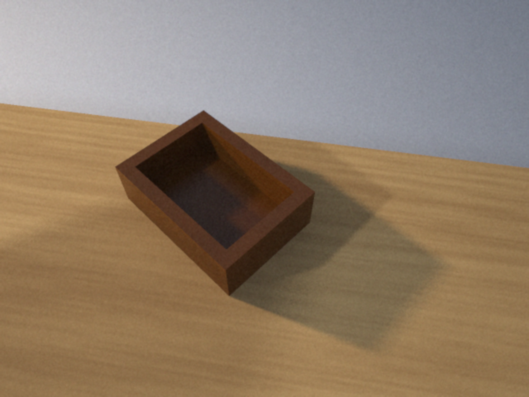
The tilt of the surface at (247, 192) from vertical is 90 degrees.
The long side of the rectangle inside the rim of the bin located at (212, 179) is 7.8 cm.
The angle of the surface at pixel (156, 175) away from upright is 1 degree.
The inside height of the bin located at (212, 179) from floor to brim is 2.3 cm.
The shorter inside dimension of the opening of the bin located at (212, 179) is 5.1 cm.
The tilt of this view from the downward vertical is 36 degrees.
